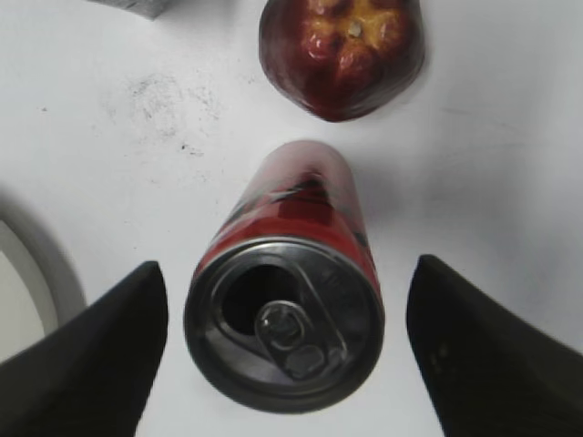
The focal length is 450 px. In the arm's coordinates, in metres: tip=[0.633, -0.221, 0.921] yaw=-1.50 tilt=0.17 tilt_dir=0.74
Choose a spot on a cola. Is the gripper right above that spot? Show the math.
Cola: pixel (287, 314)
Going straight down, the gripper lands at: (289, 295)
Error right in the image ≈ 0.000 m
Error up in the image ≈ -0.003 m
Image right, in the arm's axes = (cos(yaw), sin(yaw)) = (cos(-1.50), sin(-1.50)) = (0.071, -0.997)
Image up, in the arm's axes = (-sin(yaw), cos(yaw)) = (0.997, 0.071)
Move = error right * image right + error up * image up = 0.000 * (0.071, -0.997) + (-0.003) * (0.997, 0.071) = (-0.003, 0.000) m
New position = tip + move = (0.633, -0.221) + (-0.003, 0.000) = (0.630, -0.221) m
Length of the move = sqrt((-0.003)^2 + 0.000^2) = 0.003 m
Lined up (within 0.02 m)? 0.003 < 0.02, so yes
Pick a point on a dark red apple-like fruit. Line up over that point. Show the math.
Dark red apple-like fruit: pixel (342, 50)
Going straight down, the gripper lands at: (289, 295)
Error right in the image ≈ 0.014 m
Error up in the image ≈ 0.064 m
Image right, in the arm's axes = (cos(yaw), sin(yaw)) = (cos(-1.50), sin(-1.50)) = (0.071, -0.997)
Image up, in the arm's axes = (-sin(yaw), cos(yaw)) = (0.997, 0.071)
Move = error right * image right + error up * image up = 0.014 * (0.071, -0.997) + 0.064 * (0.997, 0.071) = (0.065, -0.009) m
New position = tip + move = (0.633, -0.221) + (0.065, -0.009) = (0.698, -0.230) m
Length of the move = sqrt(0.065^2 + (-0.009)^2) = 0.066 m
Lined up before the move (within 0.02 m)? 0.066 >= 0.02, so no
